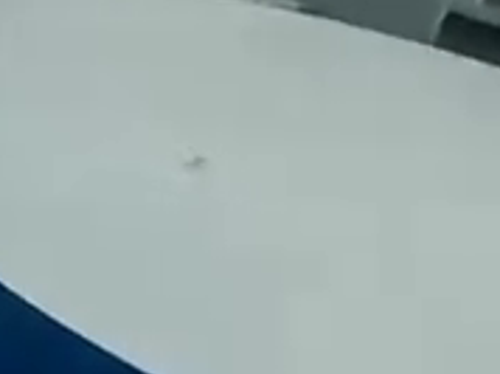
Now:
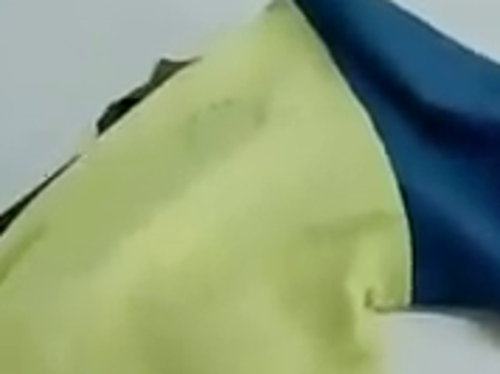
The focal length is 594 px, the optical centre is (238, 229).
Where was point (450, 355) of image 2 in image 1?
out of view
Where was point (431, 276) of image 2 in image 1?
out of view
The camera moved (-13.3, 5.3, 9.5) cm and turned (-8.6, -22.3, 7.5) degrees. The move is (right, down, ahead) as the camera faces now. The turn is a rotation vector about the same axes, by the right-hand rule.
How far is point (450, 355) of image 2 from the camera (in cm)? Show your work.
Match in image 1: out of view, so can't triangulate
Depth by eye ≈ 15.3 cm
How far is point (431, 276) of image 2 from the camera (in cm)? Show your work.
Match in image 1: out of view, so can't triangulate
Depth by eye ≈ 16.7 cm
